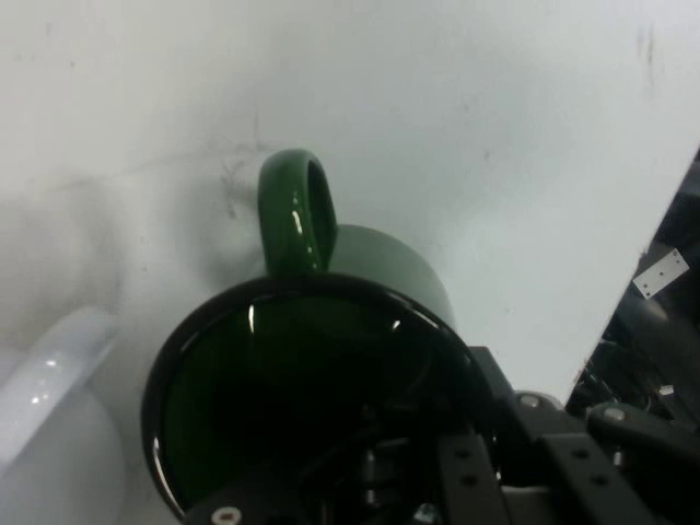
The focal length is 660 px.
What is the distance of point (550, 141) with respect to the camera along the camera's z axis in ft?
0.833

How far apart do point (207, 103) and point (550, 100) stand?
0.423ft

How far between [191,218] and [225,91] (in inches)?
1.97

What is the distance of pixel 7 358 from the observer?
0.262 metres

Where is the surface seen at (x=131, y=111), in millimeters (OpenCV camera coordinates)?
(-82, -56, 249)

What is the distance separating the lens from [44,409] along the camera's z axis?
7.46 inches

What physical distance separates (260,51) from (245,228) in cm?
6.6

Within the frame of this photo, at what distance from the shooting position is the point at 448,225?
10.23 inches

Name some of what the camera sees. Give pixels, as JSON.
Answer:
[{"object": "green mug", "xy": [306, 383]}]

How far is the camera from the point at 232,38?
0.245 meters

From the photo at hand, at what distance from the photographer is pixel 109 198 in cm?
25.6

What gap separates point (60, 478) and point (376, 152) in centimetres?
15.9

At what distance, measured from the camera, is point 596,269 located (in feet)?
0.865

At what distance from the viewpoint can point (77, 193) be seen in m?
0.255

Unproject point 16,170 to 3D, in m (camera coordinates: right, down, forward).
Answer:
(-0.126, -0.035, 0.252)
